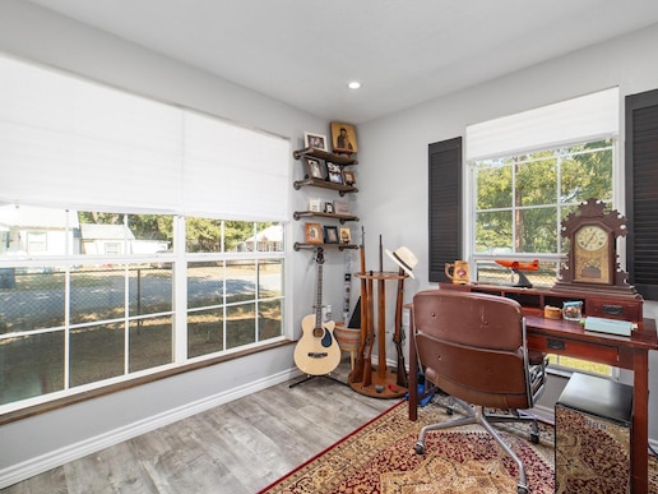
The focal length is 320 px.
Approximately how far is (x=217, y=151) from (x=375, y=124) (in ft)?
5.49

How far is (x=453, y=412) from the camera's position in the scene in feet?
7.65

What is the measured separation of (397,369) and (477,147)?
2.04m

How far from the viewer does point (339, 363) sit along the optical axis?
126 inches

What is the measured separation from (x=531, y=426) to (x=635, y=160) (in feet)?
5.98

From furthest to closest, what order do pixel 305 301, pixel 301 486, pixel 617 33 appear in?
1. pixel 305 301
2. pixel 617 33
3. pixel 301 486

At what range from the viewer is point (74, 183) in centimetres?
195

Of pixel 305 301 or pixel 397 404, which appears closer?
pixel 397 404

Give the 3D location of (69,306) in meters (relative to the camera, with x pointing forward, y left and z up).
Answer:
(1.99, 1.56, -0.36)

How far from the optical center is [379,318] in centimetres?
290

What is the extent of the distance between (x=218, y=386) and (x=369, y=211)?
2.15m

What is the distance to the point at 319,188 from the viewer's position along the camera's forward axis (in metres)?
3.36

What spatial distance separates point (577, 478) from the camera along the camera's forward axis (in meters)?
1.48

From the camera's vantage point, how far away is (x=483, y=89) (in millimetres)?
2607

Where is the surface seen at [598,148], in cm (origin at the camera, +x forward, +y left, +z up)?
(214, -182, 66)

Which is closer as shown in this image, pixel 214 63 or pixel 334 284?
pixel 214 63

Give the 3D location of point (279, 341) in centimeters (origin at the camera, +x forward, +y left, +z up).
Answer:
(303, 45, -88)

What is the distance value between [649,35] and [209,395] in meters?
3.80

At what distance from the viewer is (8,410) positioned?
1779 mm

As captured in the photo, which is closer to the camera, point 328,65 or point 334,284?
point 328,65

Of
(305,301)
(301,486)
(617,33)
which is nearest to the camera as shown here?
(301,486)

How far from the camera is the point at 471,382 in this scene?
1.73 metres

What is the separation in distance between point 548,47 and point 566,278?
1.55 meters
